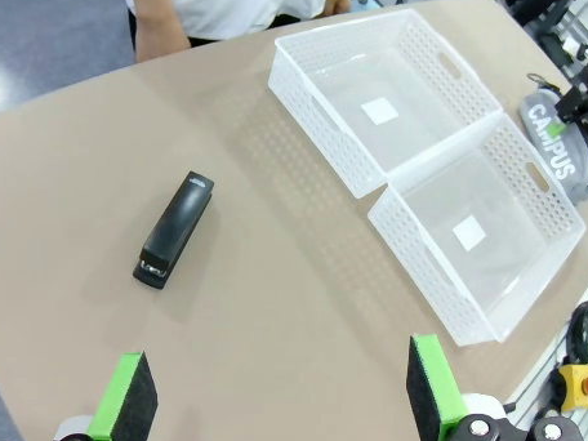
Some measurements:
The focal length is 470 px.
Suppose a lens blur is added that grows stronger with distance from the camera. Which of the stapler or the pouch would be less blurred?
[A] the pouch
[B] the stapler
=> B
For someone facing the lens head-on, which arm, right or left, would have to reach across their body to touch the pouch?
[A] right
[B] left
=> A
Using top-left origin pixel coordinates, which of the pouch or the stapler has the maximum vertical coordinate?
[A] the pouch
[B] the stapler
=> B
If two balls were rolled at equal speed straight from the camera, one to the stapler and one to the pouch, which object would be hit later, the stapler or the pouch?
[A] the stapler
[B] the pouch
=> B
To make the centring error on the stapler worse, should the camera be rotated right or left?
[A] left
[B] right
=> B
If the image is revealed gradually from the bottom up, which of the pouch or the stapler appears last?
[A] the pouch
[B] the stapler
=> A
